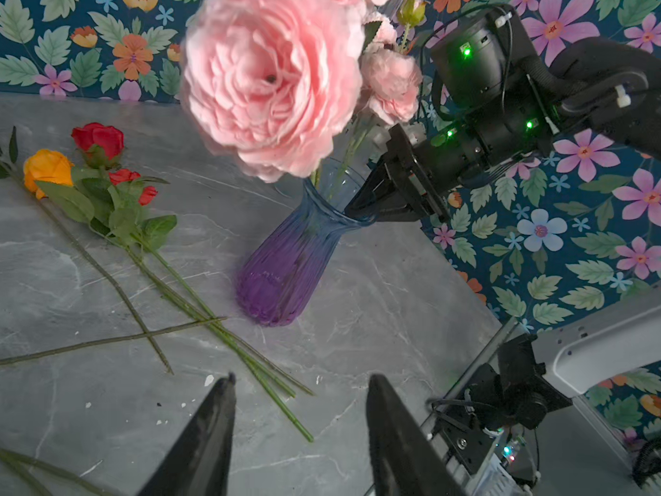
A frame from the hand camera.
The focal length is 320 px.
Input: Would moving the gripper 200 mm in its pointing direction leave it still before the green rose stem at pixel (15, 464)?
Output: No
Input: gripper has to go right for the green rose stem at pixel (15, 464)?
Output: No
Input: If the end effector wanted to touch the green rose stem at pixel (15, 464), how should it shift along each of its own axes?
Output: Left 241 mm, then down 213 mm, then forward 93 mm
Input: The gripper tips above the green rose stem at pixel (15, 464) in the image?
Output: Yes
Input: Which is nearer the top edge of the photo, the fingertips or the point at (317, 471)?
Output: The fingertips
